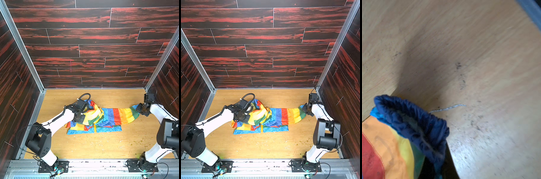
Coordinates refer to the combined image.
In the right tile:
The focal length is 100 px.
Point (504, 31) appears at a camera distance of 0.163 m.
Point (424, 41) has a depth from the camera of 0.165 m.
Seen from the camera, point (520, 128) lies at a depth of 0.171 m.
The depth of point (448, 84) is 0.167 m.
